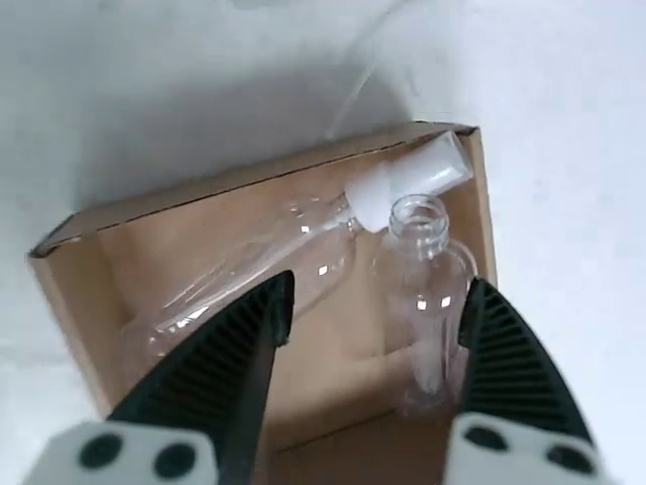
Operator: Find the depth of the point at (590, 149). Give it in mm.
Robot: 252 mm
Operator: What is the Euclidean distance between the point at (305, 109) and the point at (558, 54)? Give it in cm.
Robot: 14 cm
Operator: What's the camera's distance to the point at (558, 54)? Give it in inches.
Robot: 9 in
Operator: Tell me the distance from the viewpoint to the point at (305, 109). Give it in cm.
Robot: 22 cm
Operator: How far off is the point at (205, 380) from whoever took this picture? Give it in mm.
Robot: 96 mm
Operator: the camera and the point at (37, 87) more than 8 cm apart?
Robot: yes
